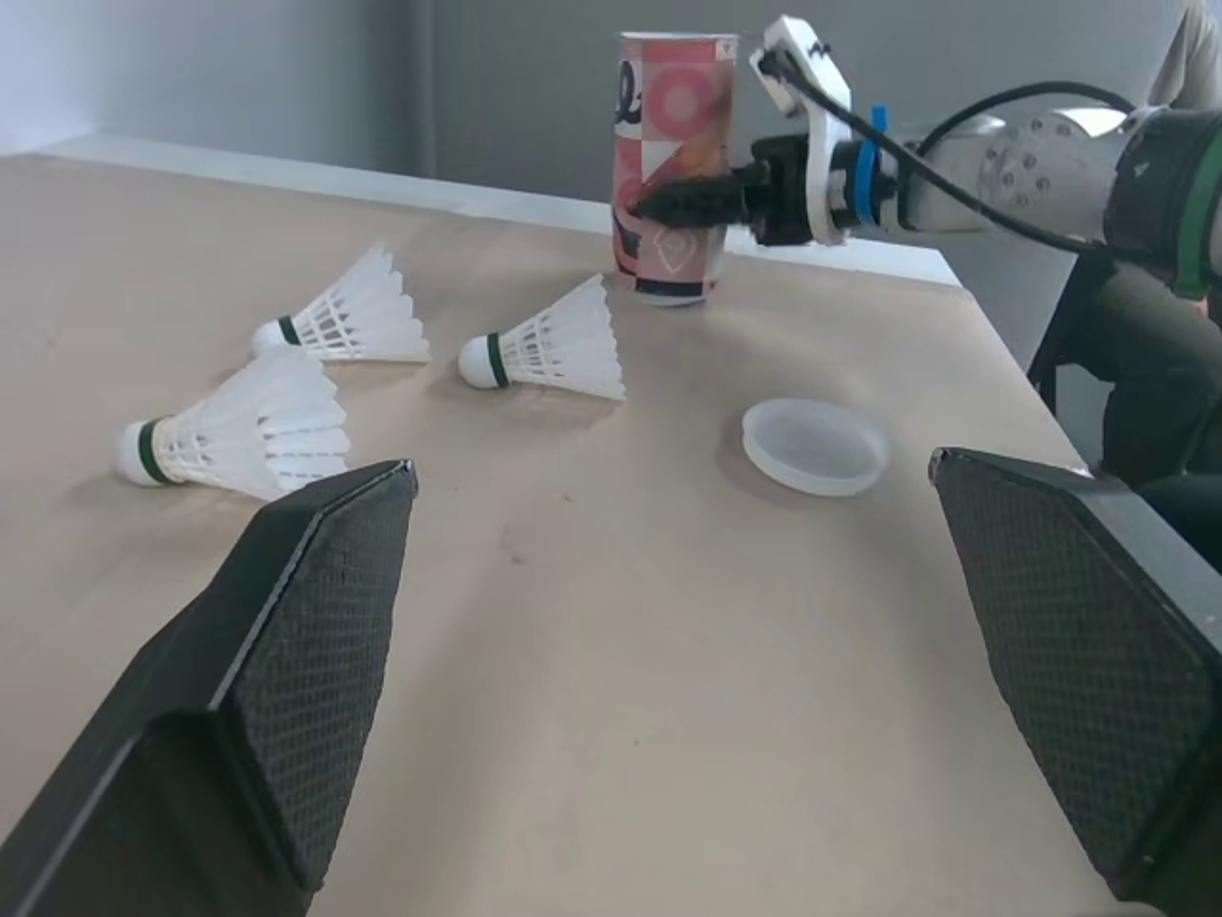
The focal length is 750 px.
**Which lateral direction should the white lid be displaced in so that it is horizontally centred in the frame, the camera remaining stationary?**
left

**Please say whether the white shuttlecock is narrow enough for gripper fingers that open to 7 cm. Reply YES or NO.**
YES

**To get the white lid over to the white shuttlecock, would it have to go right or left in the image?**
left

